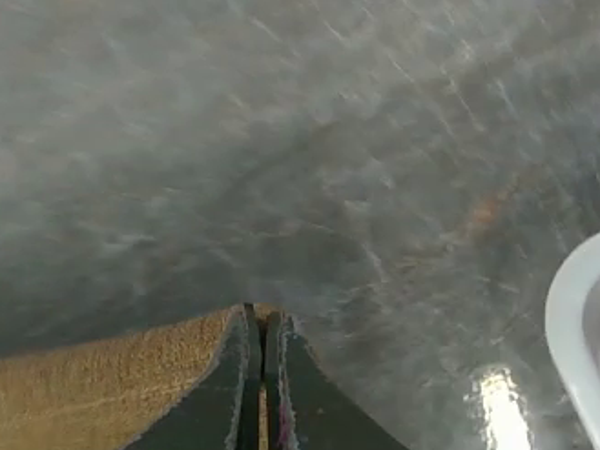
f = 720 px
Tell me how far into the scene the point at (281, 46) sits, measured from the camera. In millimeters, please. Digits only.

420

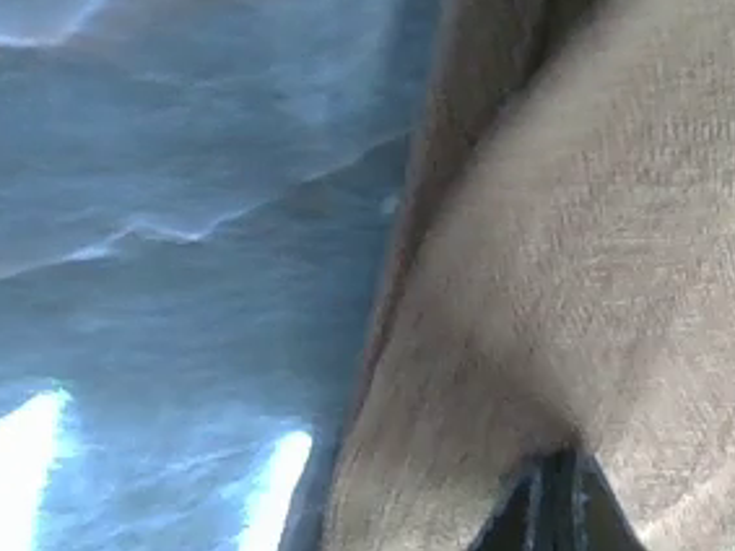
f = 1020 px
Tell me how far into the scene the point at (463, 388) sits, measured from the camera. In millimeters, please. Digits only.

125

